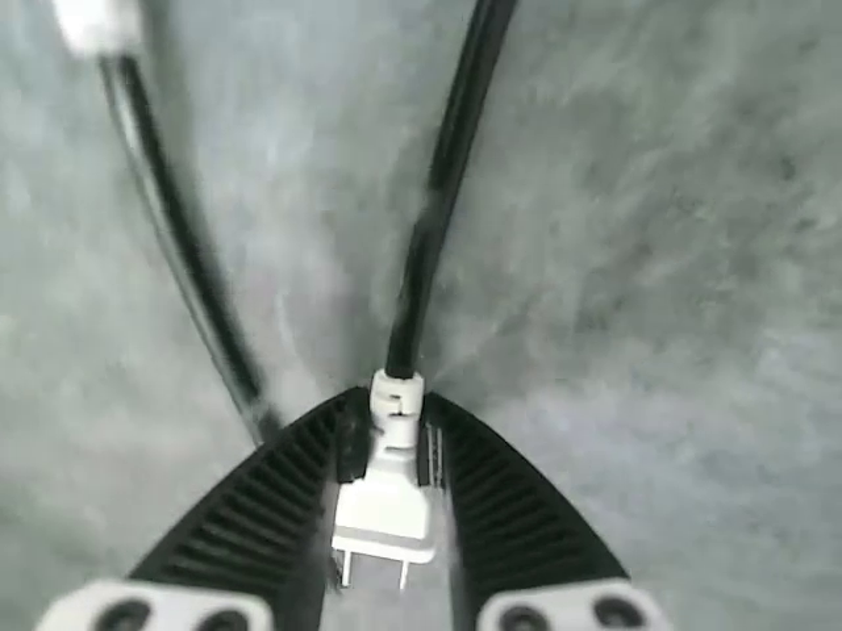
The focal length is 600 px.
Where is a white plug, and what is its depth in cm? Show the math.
Location: (98, 26)
Edge pixels: (61, 28), (142, 28)
Size in pixels = 142 - 61 = 81 px
Actual size ≈ 1.3 cm
Distance from the camera = focal length × actual size / size in pixels = 600 × 1.3 / 81 = 9.6 cm
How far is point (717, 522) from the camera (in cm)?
15.4
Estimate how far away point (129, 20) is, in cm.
9.3
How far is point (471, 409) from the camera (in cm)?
13.5
